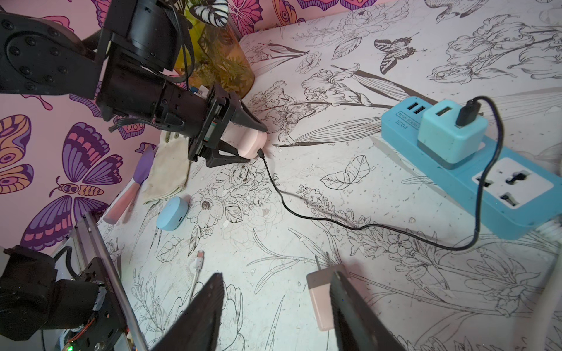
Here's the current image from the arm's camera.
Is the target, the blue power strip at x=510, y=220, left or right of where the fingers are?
I'm going with right.
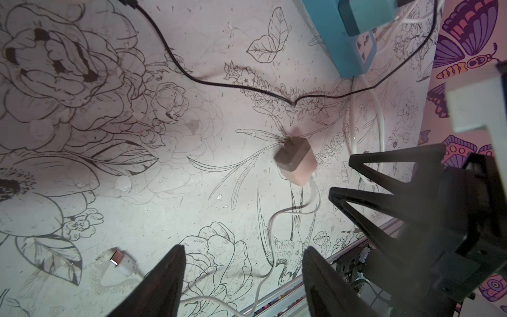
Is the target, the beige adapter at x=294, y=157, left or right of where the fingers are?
I'm going with right.
